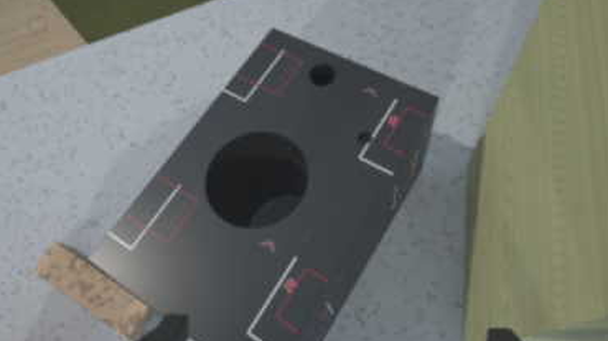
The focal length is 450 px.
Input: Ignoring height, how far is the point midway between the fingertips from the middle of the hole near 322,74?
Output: 11.2 cm
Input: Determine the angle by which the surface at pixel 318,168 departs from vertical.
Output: 90°
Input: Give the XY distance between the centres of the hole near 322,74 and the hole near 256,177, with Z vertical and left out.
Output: 5.7 cm
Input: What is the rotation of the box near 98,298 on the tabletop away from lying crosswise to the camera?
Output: 30°
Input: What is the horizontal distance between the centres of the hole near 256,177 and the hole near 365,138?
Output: 4.8 cm
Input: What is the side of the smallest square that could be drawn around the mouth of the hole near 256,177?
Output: 4.4 cm
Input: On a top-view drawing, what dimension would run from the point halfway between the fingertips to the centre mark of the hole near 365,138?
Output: 7.9 cm
